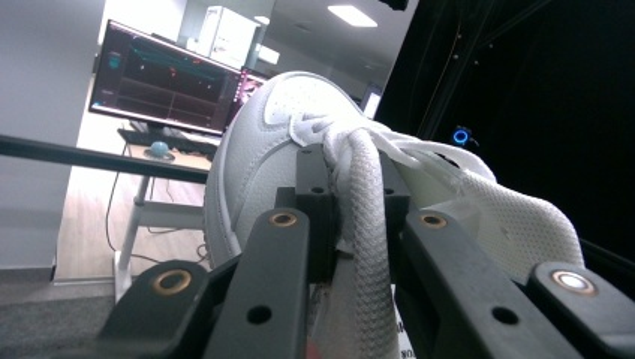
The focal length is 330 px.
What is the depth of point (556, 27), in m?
1.224
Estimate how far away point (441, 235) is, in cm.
7.3
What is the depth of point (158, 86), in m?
1.390
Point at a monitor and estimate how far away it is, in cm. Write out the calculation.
Location: (162, 87)
Edges: (99, 65), (231, 102)
Size in the image = sqrt((231 - 99)^2 + (102 - 65)^2) = 137 px
Actual size ≈ 58.3 cm
Depth = focal length * actual size / size in the image = 330 * 58.3 / 137 = 140.4 cm
